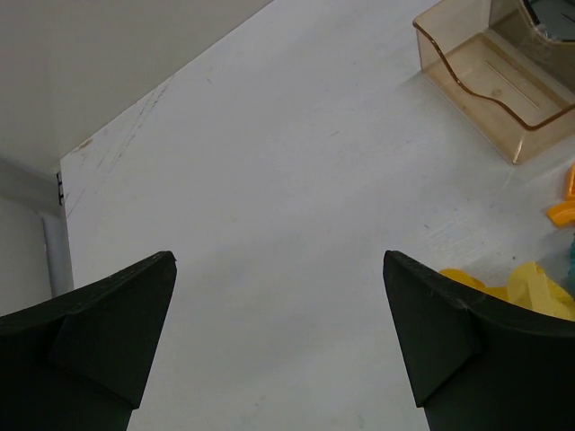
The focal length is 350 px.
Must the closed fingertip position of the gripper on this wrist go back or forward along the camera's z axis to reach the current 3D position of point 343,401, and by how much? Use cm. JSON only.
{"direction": "forward", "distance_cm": 14.7}

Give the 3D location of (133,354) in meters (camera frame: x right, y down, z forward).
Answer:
(-0.050, 0.043, 0.112)

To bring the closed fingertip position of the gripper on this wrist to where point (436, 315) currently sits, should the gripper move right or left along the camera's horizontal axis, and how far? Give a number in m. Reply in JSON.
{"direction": "right", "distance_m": 0.046}

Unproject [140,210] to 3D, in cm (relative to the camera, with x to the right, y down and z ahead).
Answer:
(-20.2, -1.3, 47.3)

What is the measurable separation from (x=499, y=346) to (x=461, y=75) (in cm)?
37.0

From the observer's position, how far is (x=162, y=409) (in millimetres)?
358

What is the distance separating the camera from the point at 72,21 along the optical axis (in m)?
0.44

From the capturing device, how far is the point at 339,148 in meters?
0.39

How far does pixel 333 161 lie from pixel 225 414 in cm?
27.7

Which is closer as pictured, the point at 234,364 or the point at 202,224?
the point at 234,364

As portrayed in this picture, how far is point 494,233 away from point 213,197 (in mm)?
303

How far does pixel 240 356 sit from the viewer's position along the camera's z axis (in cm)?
34.6

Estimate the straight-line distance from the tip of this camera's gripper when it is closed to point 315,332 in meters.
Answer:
0.20

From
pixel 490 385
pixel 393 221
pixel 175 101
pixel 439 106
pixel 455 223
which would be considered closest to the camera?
pixel 490 385

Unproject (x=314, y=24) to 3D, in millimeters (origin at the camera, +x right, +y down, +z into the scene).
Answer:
(33, -264, 471)

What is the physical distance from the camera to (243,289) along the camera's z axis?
37.1cm

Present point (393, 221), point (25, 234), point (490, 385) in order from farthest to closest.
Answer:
point (25, 234) → point (393, 221) → point (490, 385)

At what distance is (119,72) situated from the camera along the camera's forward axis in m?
0.51

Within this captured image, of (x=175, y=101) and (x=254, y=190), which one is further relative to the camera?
(x=175, y=101)

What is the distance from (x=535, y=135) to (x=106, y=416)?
1.044ft

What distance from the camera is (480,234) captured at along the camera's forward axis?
30.3cm

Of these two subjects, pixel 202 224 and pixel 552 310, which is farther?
pixel 202 224

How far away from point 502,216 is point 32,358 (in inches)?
13.06

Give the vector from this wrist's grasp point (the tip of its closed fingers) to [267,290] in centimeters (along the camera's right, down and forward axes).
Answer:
(-1.7, 5.5, 21.0)

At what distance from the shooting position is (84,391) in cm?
8.7

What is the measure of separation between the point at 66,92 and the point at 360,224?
465 mm

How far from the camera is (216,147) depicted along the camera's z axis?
1.507ft
